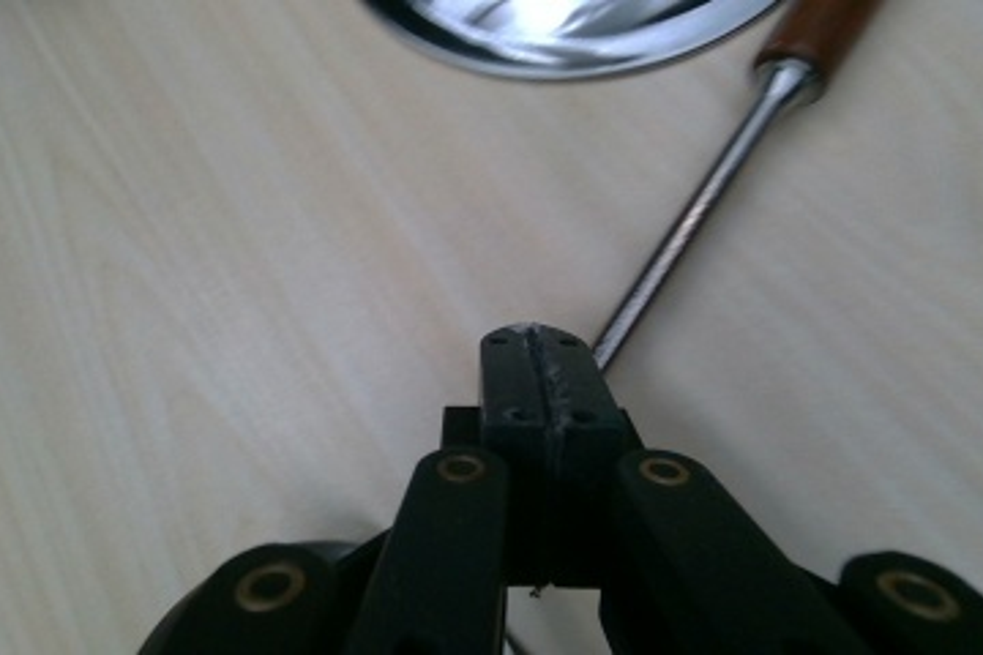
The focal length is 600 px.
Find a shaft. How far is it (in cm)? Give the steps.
Position in the image: (790, 75)
Endpoints: (607, 322), (801, 62)
Size in the image = sqrt((801 - 607)**2 + (322 - 62)**2) = 324 px
Real size ~ 7.4 cm
Distance = focal length * real size / size in the image = 600 * 7.4 / 324 = 13.7 cm
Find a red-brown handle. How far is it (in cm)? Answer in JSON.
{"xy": [795, 39], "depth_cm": 13.4}
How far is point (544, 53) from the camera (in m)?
0.15
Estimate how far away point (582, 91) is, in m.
0.15
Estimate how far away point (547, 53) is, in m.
0.15
